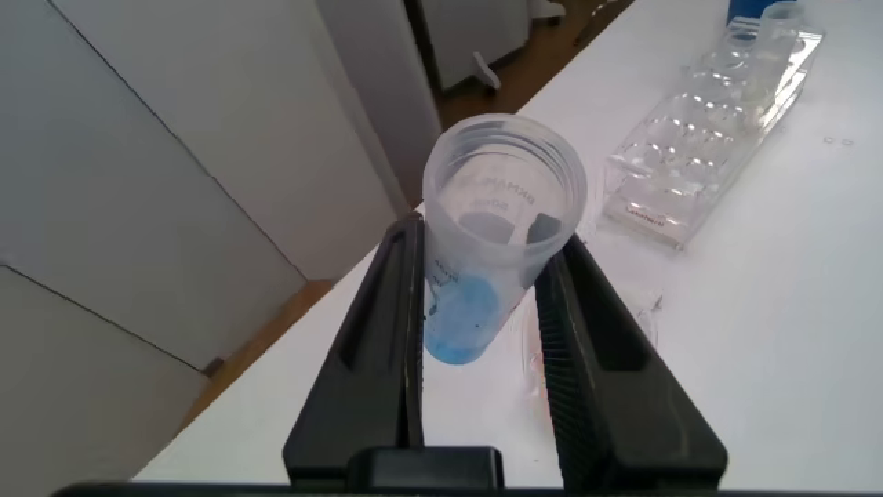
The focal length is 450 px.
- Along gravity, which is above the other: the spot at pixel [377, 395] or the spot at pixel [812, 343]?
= spot at pixel [377, 395]
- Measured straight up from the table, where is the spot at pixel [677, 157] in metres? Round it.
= 0.05
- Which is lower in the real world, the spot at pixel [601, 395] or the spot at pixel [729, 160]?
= spot at pixel [729, 160]
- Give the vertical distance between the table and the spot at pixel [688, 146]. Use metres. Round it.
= 0.05
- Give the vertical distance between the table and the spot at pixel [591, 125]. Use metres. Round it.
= 0.00
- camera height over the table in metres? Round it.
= 0.37
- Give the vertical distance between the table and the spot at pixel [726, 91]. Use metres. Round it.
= 0.05
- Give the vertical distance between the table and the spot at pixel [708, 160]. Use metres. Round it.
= 0.04
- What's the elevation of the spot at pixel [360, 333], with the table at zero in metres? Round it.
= 0.30
